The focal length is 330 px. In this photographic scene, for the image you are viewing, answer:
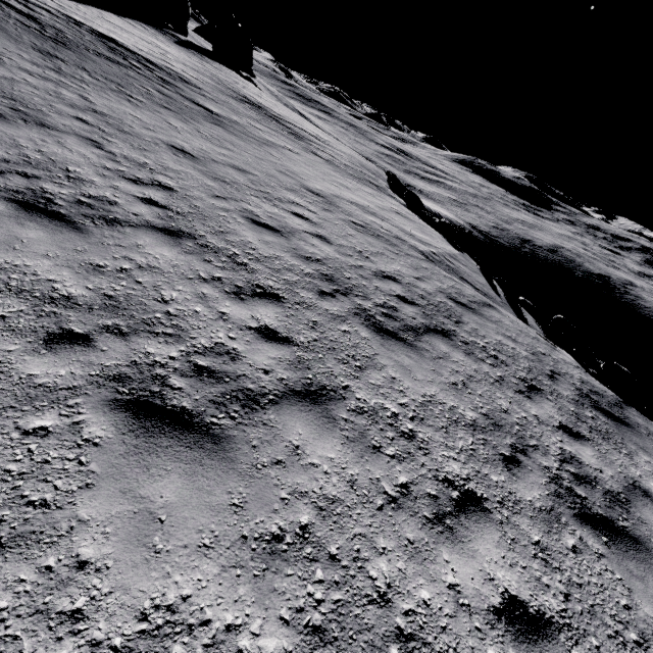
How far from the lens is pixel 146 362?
358 cm

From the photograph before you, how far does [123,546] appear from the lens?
2.33 metres

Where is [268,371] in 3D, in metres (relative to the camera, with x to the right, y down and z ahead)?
(-0.74, 0.59, 4.21)

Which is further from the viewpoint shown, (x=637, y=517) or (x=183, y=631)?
(x=637, y=517)

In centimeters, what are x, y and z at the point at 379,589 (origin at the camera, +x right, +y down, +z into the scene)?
(45, 223, 277)

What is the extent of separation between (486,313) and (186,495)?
9.05 m

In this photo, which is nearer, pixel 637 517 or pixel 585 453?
pixel 637 517

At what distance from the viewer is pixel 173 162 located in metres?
8.73

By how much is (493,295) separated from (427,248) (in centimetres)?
360

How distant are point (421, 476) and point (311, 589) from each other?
71.9 inches

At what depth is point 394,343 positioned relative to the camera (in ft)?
19.8

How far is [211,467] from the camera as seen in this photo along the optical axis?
299 centimetres

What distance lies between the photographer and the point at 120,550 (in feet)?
7.56

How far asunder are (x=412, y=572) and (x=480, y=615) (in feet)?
2.24

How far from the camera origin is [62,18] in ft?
51.8

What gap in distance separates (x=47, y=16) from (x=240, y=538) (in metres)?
23.1

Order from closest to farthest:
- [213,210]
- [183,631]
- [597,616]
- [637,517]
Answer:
[183,631] → [597,616] → [637,517] → [213,210]

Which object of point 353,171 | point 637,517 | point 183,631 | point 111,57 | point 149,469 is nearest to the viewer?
point 183,631

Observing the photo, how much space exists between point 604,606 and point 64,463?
548 cm

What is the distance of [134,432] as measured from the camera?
9.73ft

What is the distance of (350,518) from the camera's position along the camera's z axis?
314cm

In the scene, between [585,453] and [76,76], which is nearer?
[585,453]

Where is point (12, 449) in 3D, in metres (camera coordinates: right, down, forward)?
(-2.41, 0.94, 2.51)
